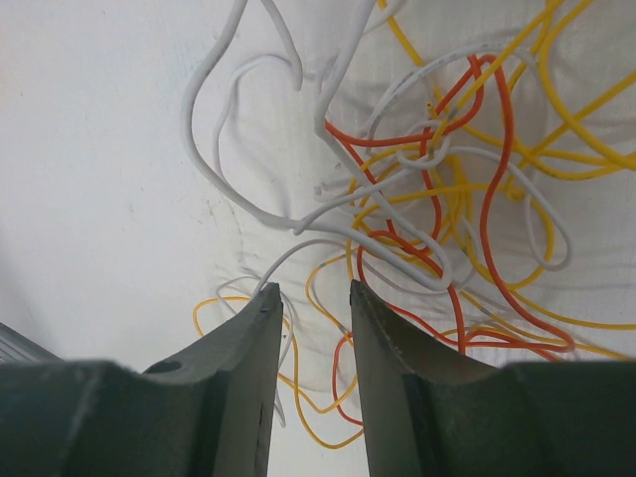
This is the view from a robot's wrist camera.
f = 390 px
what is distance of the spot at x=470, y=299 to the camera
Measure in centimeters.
It's 14.5cm away.

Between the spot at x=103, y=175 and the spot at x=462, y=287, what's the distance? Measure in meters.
It comes to 0.232m.

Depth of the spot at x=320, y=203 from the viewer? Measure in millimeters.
I'd say 166mm.

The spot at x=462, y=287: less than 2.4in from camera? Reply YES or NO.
NO.

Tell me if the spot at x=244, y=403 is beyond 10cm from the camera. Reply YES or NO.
NO.

